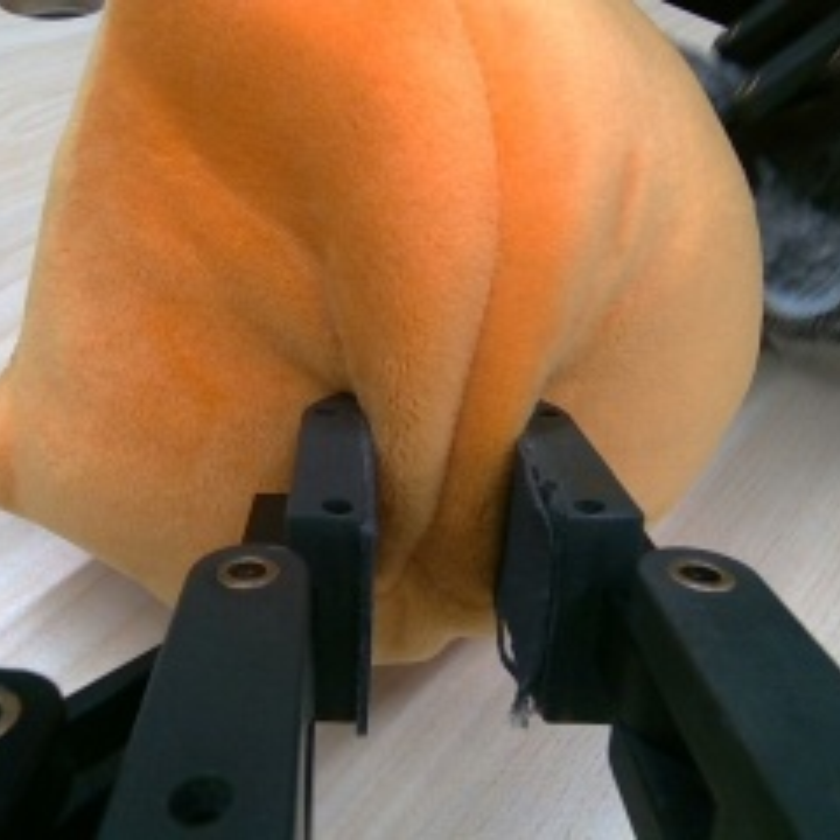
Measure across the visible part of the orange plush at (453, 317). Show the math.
Real span ≈ 10.9 cm
Opposite edges: (46, 202), (739, 399)
Span in pixels = √((739 − 46)² + (399 − 202)²) = 720 px
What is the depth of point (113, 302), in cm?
9.8
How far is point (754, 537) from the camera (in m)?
0.184
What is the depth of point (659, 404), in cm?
11.2
